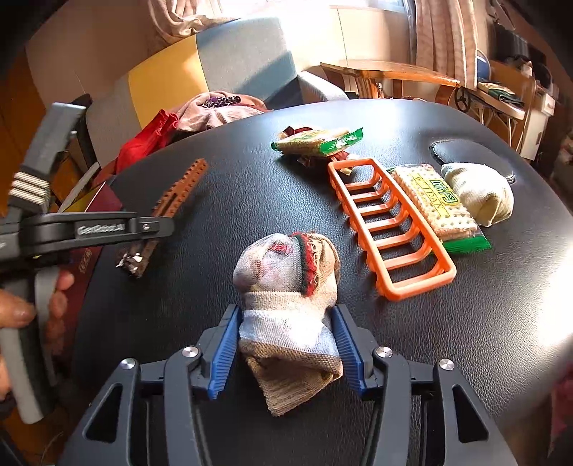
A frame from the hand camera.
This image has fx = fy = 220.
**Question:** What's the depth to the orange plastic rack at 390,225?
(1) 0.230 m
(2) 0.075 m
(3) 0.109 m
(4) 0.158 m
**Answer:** 4

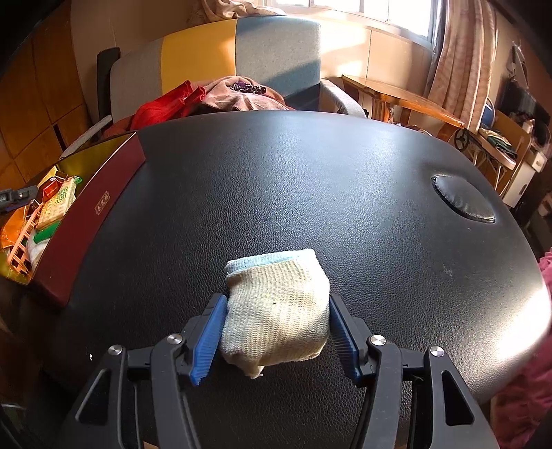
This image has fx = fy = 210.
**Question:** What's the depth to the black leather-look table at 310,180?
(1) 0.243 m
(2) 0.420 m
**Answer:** 1

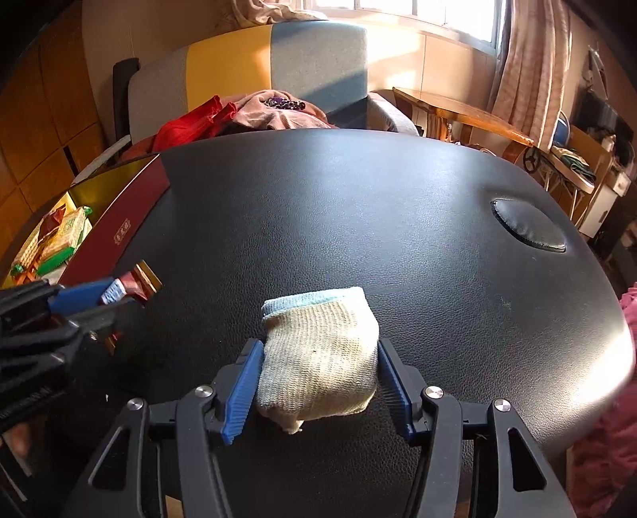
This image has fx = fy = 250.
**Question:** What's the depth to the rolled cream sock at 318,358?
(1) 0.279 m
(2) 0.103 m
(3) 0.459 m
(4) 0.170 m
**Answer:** 2

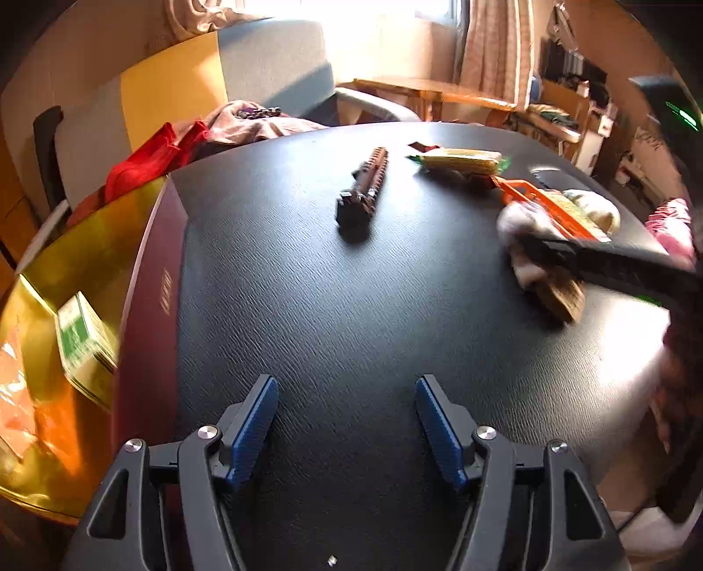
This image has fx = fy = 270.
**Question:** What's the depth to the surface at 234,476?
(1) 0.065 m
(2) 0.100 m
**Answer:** 1

